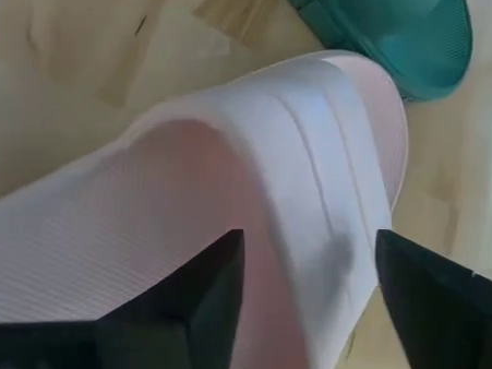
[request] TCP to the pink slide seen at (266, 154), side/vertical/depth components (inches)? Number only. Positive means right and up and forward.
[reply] [-0.6, 1.2, -0.4]
